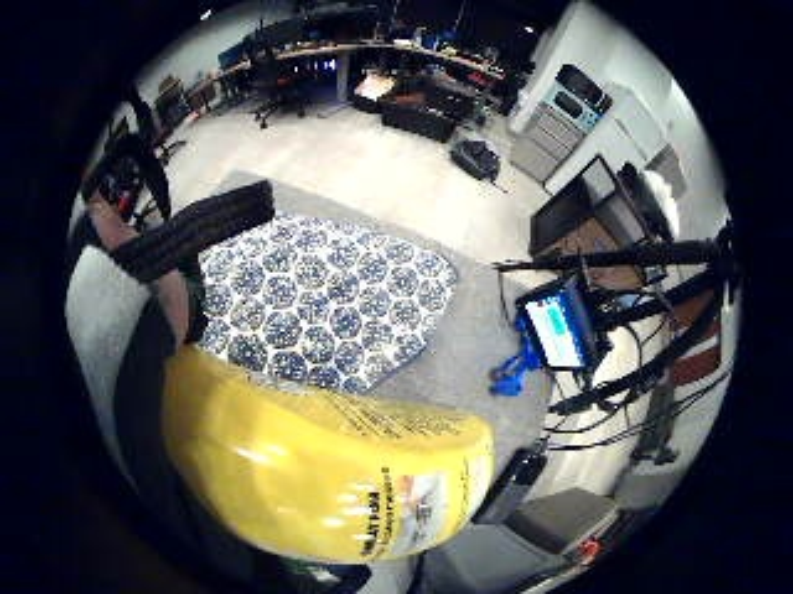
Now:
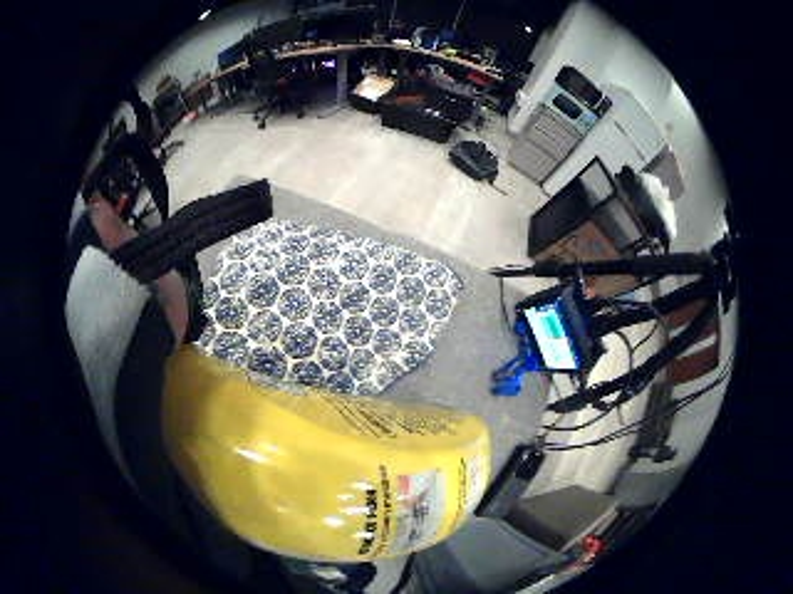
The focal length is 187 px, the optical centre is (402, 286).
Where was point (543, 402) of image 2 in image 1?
[545, 402]
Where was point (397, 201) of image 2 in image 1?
[397, 199]
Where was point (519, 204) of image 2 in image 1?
[520, 203]
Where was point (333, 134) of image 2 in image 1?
[333, 134]
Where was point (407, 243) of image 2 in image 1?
[402, 235]
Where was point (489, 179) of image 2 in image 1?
[490, 178]
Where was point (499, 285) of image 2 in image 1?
[498, 280]
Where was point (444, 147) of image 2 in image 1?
[445, 146]
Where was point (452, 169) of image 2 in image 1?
[453, 168]
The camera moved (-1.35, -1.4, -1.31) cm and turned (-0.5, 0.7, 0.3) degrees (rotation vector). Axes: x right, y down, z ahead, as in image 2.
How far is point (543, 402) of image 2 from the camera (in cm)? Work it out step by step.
Same point in image 1: (545, 402)
Lens distortion: too large to triangulate
Depth by eye ≈ 24.8 cm
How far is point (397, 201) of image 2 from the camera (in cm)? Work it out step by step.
Same point in image 1: (397, 199)
Lens distortion: small
Corrected for the turn = (397, 199) rotated by (0.5, -0.7, -0.3) degrees = (394, 197)
Disparity in y = 197 − 201 = -4 px, too small to triangulate
Depth by eye ≈ 97.5 cm
